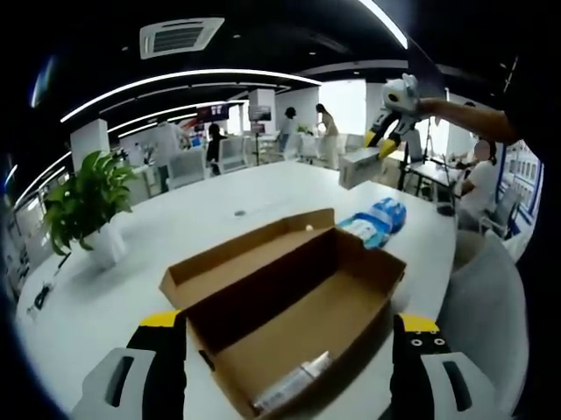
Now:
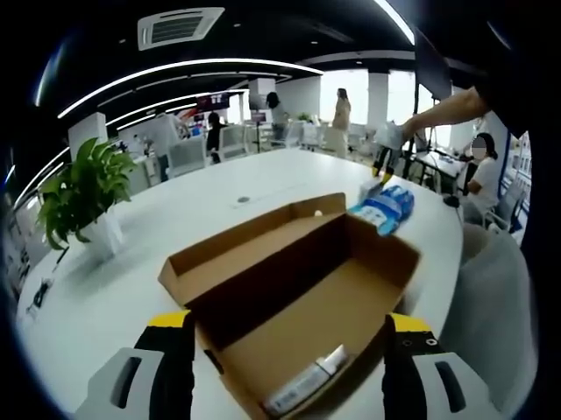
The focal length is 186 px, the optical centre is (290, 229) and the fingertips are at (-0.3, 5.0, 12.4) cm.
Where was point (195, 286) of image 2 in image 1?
[192, 295]
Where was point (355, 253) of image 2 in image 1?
[343, 265]
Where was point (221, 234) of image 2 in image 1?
[219, 246]
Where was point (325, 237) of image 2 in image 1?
[315, 250]
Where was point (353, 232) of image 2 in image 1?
[341, 245]
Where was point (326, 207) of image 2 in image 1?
[316, 222]
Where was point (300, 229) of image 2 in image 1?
[291, 243]
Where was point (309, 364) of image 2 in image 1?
[295, 368]
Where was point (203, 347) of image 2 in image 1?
[198, 348]
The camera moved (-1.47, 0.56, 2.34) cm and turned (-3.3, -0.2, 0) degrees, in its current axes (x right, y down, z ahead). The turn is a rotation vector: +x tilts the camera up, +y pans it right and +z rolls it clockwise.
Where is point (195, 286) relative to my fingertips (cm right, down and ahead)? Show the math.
Match in image 1: (192, 295)
Lens distortion: too large to triangulate
Depth by eye ≈ 21.0 cm
Right of the camera ≈ -12.3 cm
Down from the camera ≈ 7.4 cm
From the fingertips = (right, down, depth) − fingertips = (-12.3, 7.4, 21.0) − (-0.3, 5.0, 12.4) = (-12.0, 2.4, 8.6) cm
Is that point where the fingertips would close? no
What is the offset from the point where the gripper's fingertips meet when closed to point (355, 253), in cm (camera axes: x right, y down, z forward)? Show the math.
Match in image 1: (343, 265)
Lens distortion: small
Without the rotation = (343, 265) rotated by (3.3, 0.2, 0) degrees = (343, 254)
Shift in x = 343 − 355 = -12 px
Pixels from centre = 343 − 290 = 53 px
Depth = (focal length × move right − pixels from centre × move ahead) ÷ shift = (186 × (-1.47) − 53 × 2.34) ÷ (-12) = (-273.42 − 124.02) ÷ (-12) = -397.44 ÷ (-12) = 33.1 cm
Right of the camera ≈ 12.2 cm
Down from the camera ≈ 4.4 cm
From the fingertips = (right, down, depth) − fingertips = (12.2, 4.4, 33.1) − (-0.3, 5.0, 12.4) = (12.5, -0.6, 20.7) cm
Is that point where the fingertips would close? no
